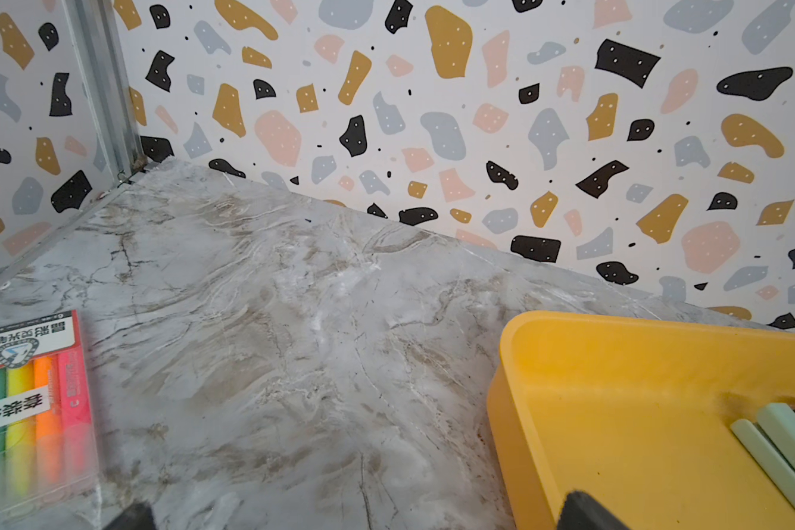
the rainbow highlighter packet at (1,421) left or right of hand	left
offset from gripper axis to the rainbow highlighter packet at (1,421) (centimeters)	left by 21, then down by 8
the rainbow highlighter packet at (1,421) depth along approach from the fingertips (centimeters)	12
